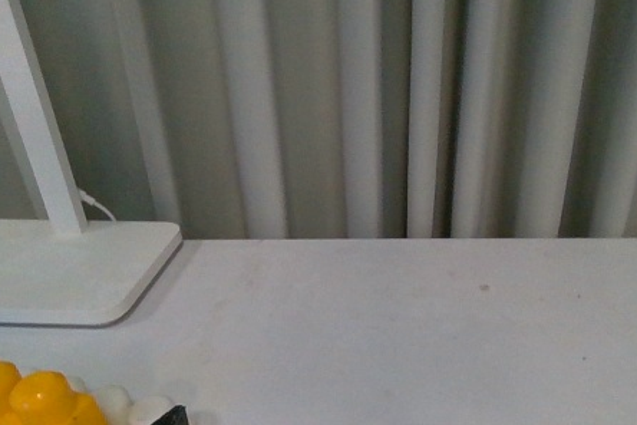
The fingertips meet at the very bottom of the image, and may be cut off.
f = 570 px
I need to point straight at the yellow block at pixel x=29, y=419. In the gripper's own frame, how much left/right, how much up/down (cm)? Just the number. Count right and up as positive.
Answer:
-16.1, -10.8
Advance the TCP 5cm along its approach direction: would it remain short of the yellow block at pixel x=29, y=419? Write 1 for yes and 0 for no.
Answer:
1
